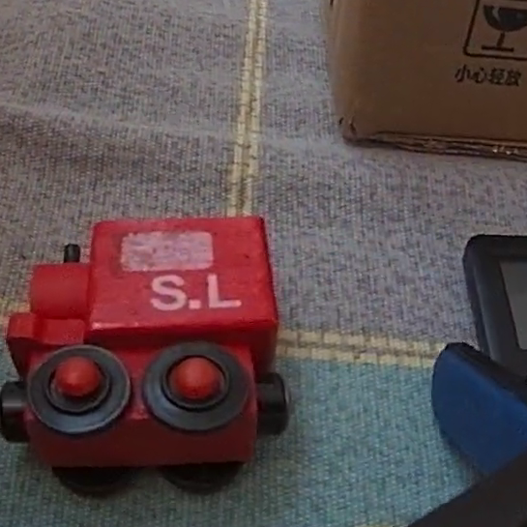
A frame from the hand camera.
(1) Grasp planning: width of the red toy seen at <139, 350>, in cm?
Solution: 4.9
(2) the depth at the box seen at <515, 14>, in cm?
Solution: 16.5
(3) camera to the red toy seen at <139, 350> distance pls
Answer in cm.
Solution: 12.4
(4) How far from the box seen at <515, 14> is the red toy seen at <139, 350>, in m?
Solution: 0.121
